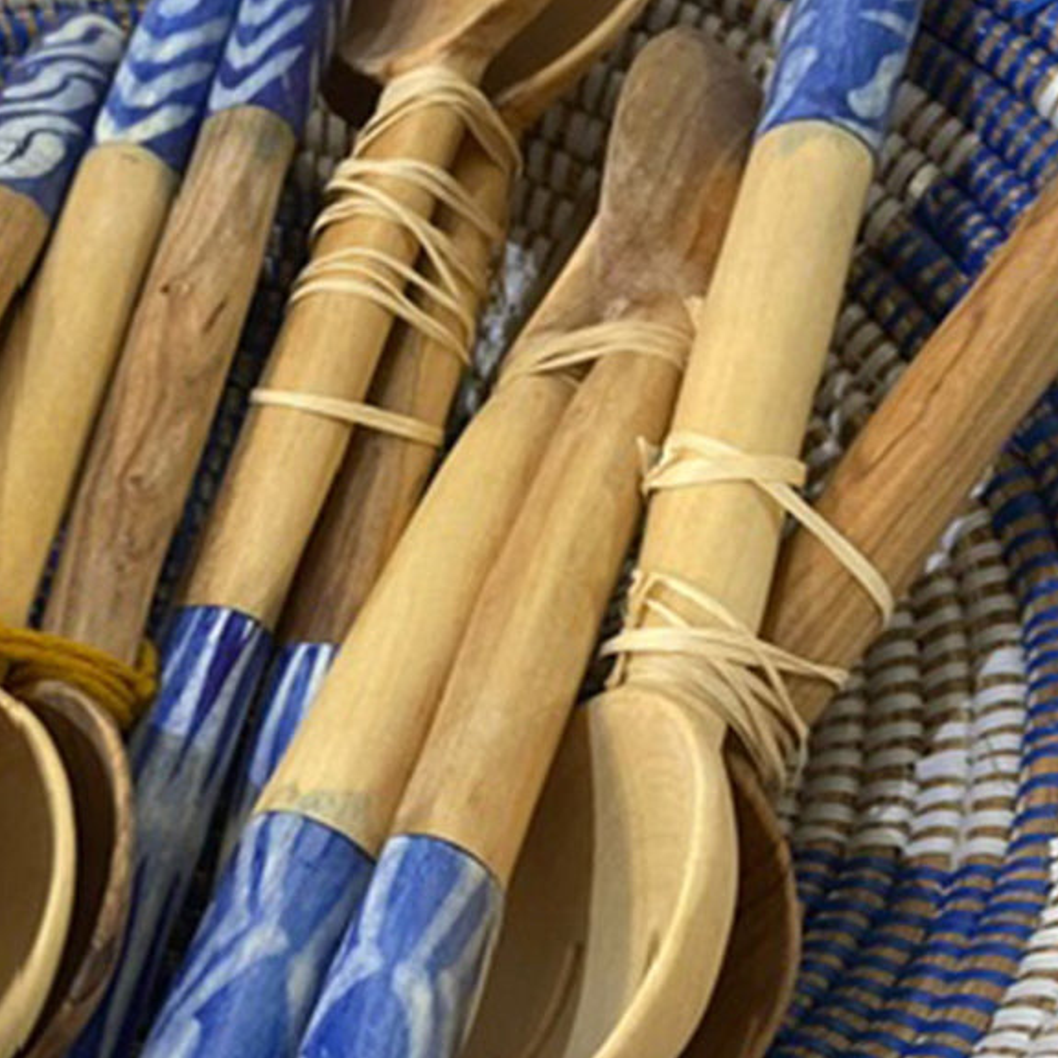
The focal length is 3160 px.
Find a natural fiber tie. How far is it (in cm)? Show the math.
Pixel: (716, 630)
Edge pixels: (720, 442), (770, 784)
Span in the image = √((770 − 720)² + (784 − 442)²) = 346 px
Actual span ≈ 5.4 cm
Distance from the camera = focal length × actual span / span in the image = 3160 × 5.4 / 346 = 49.3 cm
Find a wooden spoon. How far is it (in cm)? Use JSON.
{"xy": [356, 786], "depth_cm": 47.3}
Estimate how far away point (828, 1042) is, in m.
0.506
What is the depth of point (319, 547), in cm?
53.2
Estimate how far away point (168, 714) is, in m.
0.504
